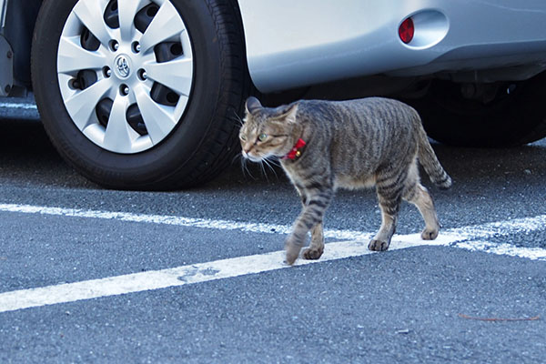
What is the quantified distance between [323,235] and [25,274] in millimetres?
1306

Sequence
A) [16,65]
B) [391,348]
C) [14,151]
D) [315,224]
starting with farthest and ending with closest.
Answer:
1. [14,151]
2. [16,65]
3. [315,224]
4. [391,348]

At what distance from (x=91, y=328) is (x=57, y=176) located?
4763 millimetres

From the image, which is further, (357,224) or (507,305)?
(357,224)

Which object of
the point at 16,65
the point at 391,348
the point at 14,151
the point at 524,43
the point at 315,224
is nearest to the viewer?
the point at 391,348

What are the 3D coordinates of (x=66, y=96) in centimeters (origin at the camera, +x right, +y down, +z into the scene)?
(-105, -43, 829)

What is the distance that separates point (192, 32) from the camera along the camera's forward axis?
7.75 meters

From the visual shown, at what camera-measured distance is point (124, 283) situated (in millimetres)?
5423

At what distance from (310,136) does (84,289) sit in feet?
4.59

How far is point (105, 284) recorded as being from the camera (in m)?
5.40

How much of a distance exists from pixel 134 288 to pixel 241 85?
2.63 metres

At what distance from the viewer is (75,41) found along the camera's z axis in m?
8.24

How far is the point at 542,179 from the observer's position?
29.2 feet

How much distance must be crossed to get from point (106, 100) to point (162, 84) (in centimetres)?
43

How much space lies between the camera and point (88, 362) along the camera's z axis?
13.7 ft

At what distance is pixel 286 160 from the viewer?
6.40m

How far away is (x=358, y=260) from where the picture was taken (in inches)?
237

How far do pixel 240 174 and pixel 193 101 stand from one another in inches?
57.0

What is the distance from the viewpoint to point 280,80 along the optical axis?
7529 mm

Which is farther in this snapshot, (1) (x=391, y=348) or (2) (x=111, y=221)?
(2) (x=111, y=221)

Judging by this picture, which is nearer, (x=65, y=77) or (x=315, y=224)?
(x=315, y=224)

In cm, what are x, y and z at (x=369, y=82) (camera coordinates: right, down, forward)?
(49, -51, 826)

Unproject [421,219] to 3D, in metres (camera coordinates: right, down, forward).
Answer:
(0.67, 0.17, 7.31)
